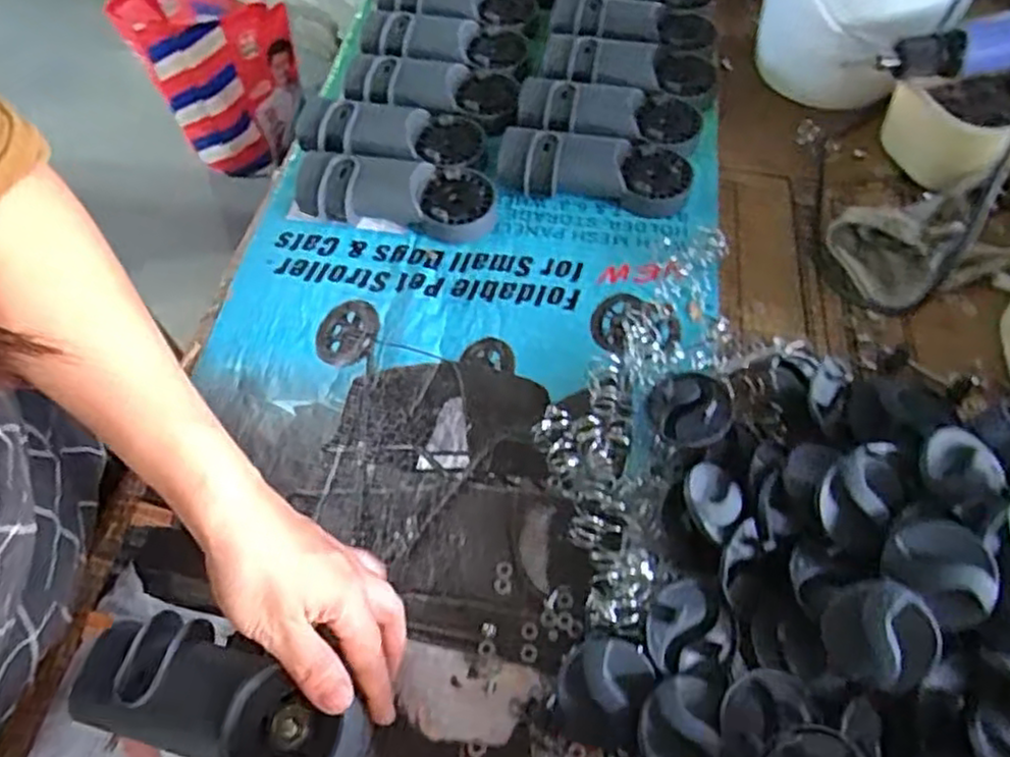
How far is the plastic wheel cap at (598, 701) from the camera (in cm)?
40.3
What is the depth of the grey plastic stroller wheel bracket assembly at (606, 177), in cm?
61.3
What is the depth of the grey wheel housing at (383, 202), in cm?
60.3
